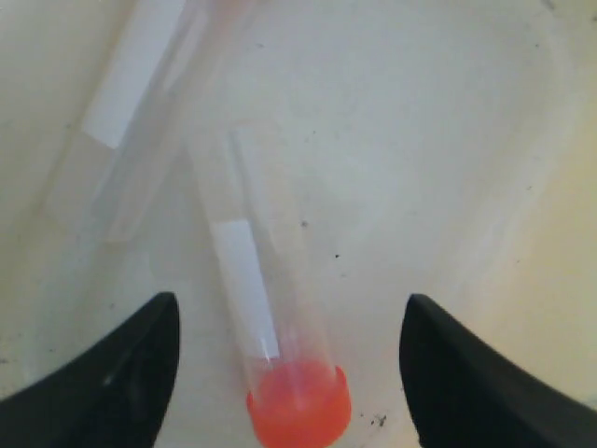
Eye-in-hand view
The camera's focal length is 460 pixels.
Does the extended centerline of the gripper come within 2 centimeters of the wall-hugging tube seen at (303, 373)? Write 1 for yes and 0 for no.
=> 0
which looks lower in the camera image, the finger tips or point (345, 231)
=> the finger tips
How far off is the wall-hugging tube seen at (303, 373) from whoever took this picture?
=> 15.8 centimeters
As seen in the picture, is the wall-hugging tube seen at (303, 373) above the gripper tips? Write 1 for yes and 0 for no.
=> 0
